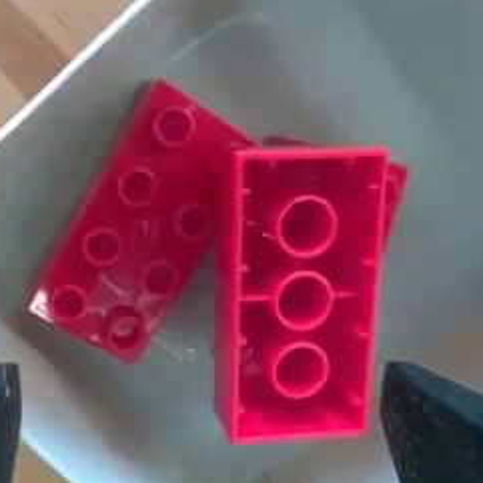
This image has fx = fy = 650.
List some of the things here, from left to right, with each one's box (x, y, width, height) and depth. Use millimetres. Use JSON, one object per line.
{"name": "red toy brick", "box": [28, 82, 227, 281], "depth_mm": 155}
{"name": "red toy brick", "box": [214, 146, 175, 297], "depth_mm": 137}

